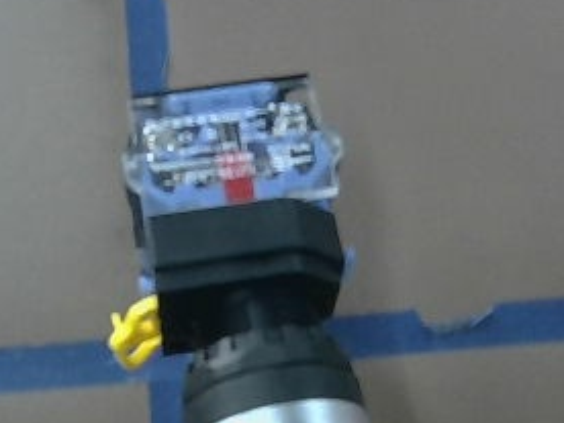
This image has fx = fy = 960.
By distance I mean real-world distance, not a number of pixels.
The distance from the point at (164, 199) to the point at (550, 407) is 3.3 in.
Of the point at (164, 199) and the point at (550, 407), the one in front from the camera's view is the point at (164, 199).
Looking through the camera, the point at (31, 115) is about 7.8 in away.
